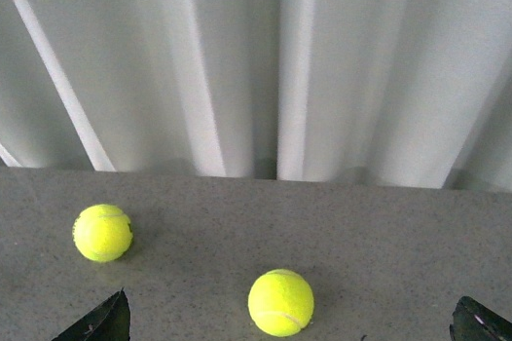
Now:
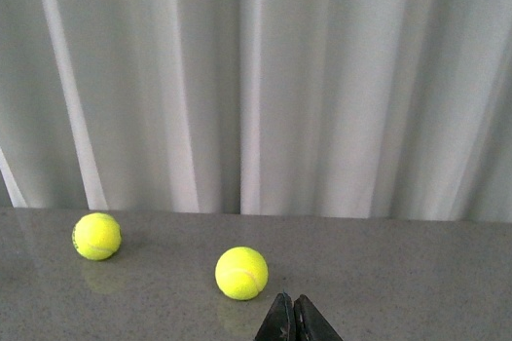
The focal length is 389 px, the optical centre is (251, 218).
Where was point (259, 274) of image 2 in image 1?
[302, 315]
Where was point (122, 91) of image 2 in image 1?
[112, 26]
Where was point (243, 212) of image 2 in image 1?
[281, 177]
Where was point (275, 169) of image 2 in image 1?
[326, 131]
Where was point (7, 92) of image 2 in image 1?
out of view
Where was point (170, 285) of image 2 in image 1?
[195, 302]
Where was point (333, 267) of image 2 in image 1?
[393, 275]
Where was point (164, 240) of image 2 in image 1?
[186, 224]
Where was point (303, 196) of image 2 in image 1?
[358, 156]
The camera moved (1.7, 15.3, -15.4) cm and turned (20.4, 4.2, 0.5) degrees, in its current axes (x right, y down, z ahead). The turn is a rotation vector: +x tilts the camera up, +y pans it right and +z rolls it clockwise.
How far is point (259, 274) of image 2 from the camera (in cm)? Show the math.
Same point in image 1: (302, 315)
Lens distortion: small
Corrected for the turn = (302, 315) rotated by (-20.4, -4.2, -0.5) degrees = (281, 482)
Parallax in y = 482 - 274 = 208 px
Pixels from centre = 482 - 218 = 264 px
Depth = (focal length * move down - pixels from centre * move ahead) / parallax = (389 * 15.3 - 264 * (-15.4)) / 208 = (5951.7 - (-4065.6)) / 208 = 10017.3 / 208 = 48.2 cm
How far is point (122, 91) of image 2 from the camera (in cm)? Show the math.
Same point in image 1: (112, 26)
Lens distortion: small
Corrected for the turn = (112, 26) rotated by (-20.4, -4.2, -0.5) degrees = (94, 176)
Parallax in y = 176 - 91 = 85 px
Pixels from centre = 176 - 218 = -42 px
Depth = (focal length * move down - pixels from centre * move ahead) / parallax = (389 * 15.3 - (-42) * (-15.4)) / 85 = (5951.7 - 646.8) / 85 = 5304.9 / 85 = 62.4 cm
